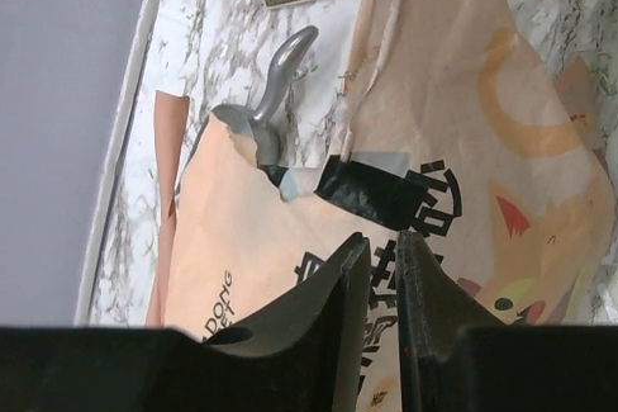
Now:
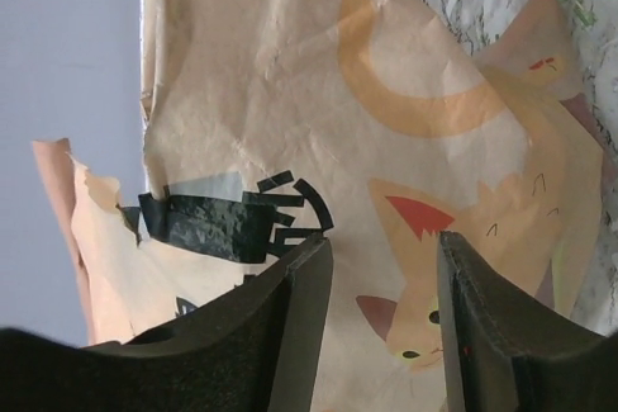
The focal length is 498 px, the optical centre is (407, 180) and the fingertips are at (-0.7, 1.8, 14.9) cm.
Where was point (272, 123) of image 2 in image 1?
[438, 119]
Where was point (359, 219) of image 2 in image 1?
[477, 212]
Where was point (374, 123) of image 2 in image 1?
[494, 136]
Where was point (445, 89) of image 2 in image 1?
[543, 120]
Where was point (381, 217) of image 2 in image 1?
[491, 213]
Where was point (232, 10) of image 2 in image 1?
[428, 24]
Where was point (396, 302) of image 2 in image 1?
[481, 286]
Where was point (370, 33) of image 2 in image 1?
[500, 65]
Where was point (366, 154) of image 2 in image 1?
[489, 159]
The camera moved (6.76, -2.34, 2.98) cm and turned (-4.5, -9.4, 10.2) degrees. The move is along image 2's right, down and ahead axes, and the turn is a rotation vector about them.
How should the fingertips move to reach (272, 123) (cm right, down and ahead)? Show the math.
In image 1: (438, 119)
Lens distortion: small
Corrected for the turn = (438, 119) rotated by (4.5, 9.4, -10.2) degrees = (507, 65)
Disparity in x = 507 - 272 = 235 px
Pixels from centre = 507 - 407 = 100 px
Depth = (focal length * move right - pixels from centre * move ahead) / disparity = (498 * 6.76 - 100 * 2.98) / 235 = (3366.48 - 298) / 235 = 3068.48 / 235 = 13.1 cm
Right of the camera = (x - centre x) * depth / focal length = (272 - 407) * 13.1 / 498 = -3.6 cm
Down from the camera = (y - centre y) * depth / focal length = (123 - 180) * 13.1 / 498 = -1.5 cm
Offset = (right, down, depth) - fingertips = (-3.6, -1.5, 13.1) - (-0.7, 1.8, 14.9) = (-2.9, -3.3, -1.8) cm
If I closed now, would that point be between the fingertips? no
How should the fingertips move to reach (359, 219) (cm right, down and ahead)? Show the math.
In image 1: (477, 212)
Lens distortion: small
Corrected for the turn = (477, 212) rotated by (4.5, 9.4, -10.2) degrees = (564, 153)
Disparity in x = 564 - 359 = 205 px
Pixels from centre = 564 - 407 = 157 px
Depth = (focal length * move right - pixels from centre * move ahead) / disparity = (498 * 6.76 - 157 * 2.98) / 205 = (3366.48 - 467.86) / 205 = 2898.62 / 205 = 14.1 cm
Right of the camera = (x - centre x) * depth / focal length = (359 - 407) * 14.1 / 498 = -1.4 cm
Down from the camera = (y - centre y) * depth / focal length = (219 - 180) * 14.1 / 498 = 1.1 cm
Offset = (right, down, depth) - fingertips = (-1.4, 1.1, 14.1) - (-0.7, 1.8, 14.9) = (-0.7, -0.7, -0.8) cm
If I closed now, would that point be between the fingertips? maybe
